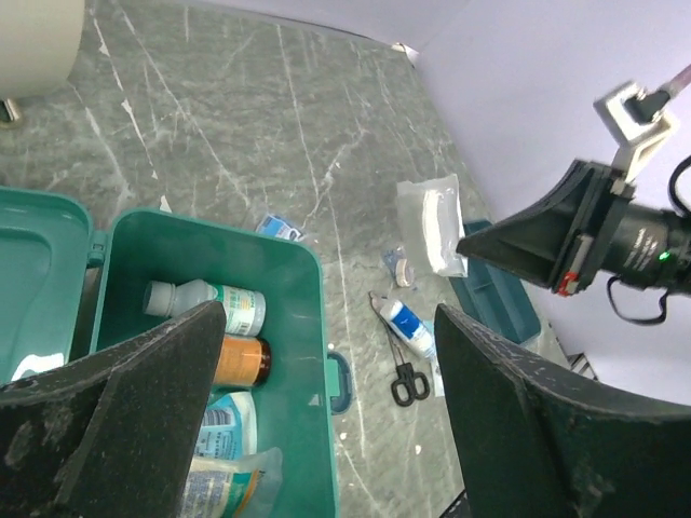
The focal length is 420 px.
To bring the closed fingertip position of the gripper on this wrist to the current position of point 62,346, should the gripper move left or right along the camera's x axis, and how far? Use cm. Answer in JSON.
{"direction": "left", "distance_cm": 15.4}

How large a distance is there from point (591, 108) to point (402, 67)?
1.164 ft

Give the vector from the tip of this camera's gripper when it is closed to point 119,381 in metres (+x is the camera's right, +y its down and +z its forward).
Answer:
(-0.046, 0.005, -0.066)

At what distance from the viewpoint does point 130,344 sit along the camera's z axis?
10.3 cm

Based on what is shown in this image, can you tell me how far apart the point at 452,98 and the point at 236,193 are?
1.964 ft

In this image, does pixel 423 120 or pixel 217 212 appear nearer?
pixel 217 212

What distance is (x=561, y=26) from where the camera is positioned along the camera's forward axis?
71.7cm

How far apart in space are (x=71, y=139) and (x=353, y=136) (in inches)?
15.13

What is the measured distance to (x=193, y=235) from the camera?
1.018 feet

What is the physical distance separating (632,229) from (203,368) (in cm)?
30.7

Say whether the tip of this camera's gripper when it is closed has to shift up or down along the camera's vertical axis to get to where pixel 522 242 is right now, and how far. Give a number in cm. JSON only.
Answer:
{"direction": "up", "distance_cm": 3.5}

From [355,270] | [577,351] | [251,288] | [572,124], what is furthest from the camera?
[577,351]

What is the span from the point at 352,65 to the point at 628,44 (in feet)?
1.443

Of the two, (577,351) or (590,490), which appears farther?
(577,351)

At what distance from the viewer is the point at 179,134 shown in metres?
0.466

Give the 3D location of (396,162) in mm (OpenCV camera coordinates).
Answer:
(86, -163, 694)

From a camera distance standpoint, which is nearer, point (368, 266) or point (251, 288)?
point (251, 288)

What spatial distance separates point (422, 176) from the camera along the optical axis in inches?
28.53

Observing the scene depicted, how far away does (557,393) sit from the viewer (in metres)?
0.070

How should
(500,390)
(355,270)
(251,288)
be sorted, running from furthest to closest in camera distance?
(355,270), (251,288), (500,390)

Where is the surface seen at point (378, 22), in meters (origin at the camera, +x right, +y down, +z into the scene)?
(0.064, -0.454, 0.793)

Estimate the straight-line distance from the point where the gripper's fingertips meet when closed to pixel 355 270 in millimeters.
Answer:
393

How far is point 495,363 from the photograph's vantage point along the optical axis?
8.9 centimetres

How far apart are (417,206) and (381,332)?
21.0cm

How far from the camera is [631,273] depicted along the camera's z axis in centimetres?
31.1

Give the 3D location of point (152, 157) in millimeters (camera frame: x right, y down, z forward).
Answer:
(-199, -109, 436)

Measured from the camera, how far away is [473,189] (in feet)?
2.675
